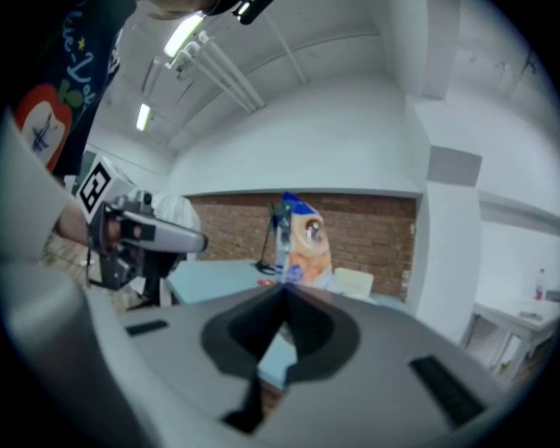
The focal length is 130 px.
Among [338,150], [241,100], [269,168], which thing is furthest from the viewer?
[241,100]

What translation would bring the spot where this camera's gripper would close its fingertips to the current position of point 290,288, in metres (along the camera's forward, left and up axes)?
(-0.003, -0.011, -0.006)

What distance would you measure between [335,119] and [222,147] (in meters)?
1.616

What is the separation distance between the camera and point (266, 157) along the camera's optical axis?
1.227 m

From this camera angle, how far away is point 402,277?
2.076ft

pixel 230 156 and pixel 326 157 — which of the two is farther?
pixel 230 156

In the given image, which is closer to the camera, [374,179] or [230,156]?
[374,179]

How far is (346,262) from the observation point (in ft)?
2.727

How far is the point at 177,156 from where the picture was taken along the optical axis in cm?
337.7

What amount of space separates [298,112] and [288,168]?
2.389ft

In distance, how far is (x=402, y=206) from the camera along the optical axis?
0.721m

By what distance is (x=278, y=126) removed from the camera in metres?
1.259

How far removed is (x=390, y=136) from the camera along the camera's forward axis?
716mm

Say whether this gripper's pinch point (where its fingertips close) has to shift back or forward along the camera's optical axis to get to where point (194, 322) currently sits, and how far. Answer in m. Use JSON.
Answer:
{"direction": "back", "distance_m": 0.063}

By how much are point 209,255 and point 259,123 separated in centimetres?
181.3

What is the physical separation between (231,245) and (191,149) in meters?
2.955

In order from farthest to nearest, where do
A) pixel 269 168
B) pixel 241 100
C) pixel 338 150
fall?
pixel 241 100 > pixel 269 168 > pixel 338 150

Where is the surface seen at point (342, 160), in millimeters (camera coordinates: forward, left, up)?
(862, -416, 419)

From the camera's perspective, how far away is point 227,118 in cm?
201.1

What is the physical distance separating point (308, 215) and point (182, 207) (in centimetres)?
105.4

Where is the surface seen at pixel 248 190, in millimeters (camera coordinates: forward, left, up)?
(1260, 365, 280)

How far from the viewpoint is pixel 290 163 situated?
1.067 m

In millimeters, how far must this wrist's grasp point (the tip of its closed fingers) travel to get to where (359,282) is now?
674

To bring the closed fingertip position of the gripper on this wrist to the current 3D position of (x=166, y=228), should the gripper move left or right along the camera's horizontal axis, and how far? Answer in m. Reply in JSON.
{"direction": "left", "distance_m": 0.124}

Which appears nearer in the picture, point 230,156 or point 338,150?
point 338,150

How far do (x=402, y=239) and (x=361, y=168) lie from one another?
54.8cm

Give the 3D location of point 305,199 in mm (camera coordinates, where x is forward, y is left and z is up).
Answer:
(1082, -175, 163)
